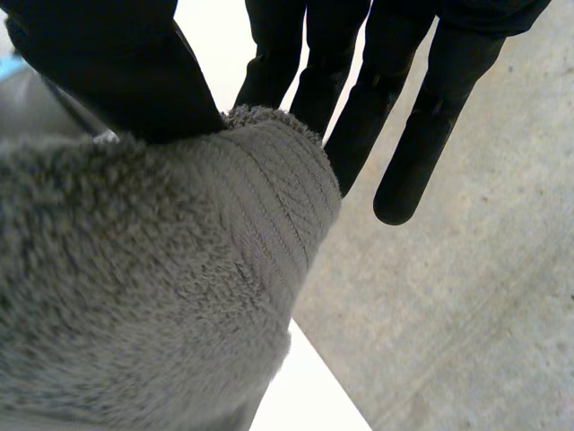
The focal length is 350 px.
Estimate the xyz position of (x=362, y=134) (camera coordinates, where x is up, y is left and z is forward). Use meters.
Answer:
(0.029, -0.030, 0.132)

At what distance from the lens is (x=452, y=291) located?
2.207 feet

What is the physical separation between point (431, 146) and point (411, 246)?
675 millimetres

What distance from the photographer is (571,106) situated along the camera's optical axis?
608 mm

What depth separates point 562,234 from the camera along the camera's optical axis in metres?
0.580

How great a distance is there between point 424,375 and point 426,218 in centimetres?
30.8

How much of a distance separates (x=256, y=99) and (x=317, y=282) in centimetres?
78.6

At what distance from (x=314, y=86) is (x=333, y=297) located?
0.755m

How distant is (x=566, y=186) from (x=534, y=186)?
0.044 metres

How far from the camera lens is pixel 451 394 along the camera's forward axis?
0.625 m

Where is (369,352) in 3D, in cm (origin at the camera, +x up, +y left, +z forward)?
(-29.6, -18.0, 74.5)

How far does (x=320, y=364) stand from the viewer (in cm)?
78.1

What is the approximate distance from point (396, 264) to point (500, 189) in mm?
247

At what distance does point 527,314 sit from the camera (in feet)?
1.923

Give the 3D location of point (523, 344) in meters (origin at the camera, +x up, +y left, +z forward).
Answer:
(-0.218, -0.397, 0.579)

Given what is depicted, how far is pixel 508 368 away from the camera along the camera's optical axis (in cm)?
58.3

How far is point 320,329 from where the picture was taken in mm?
835

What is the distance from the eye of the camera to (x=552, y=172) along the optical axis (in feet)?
1.993
